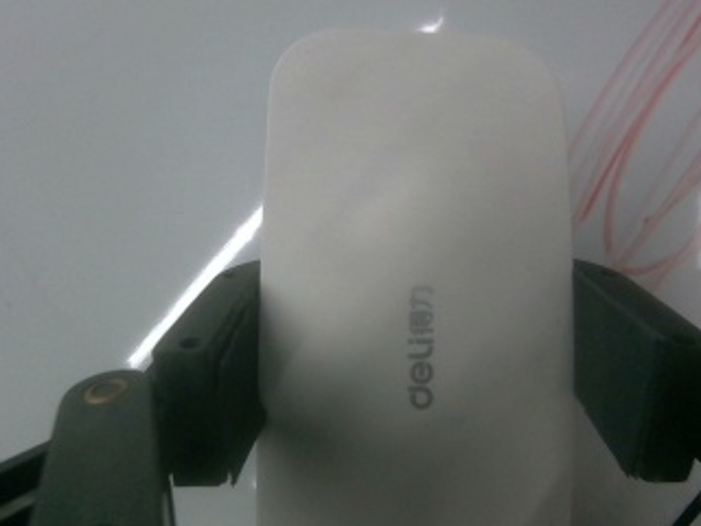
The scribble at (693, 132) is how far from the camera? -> It's about 0.122 metres away.
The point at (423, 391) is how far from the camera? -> It's about 0.087 metres away.
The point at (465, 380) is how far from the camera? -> It's about 0.088 metres away.
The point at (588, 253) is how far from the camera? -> It's about 0.120 metres away.
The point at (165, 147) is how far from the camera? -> It's about 0.119 metres away.
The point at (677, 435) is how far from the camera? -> It's about 0.069 metres away.
